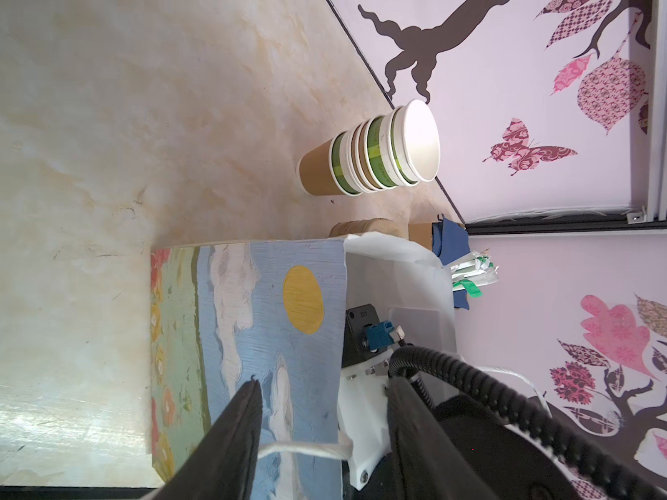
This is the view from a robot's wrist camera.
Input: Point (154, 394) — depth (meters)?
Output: It's roughly 0.284 m from the lens.
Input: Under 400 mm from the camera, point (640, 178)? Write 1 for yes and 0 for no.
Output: 0
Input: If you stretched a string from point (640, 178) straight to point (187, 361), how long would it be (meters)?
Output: About 0.963 m.
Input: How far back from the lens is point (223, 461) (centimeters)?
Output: That's 6.4 cm.
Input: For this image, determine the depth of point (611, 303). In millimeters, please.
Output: Roughly 708 mm.
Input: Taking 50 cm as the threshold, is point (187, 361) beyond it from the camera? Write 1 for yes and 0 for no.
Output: 0
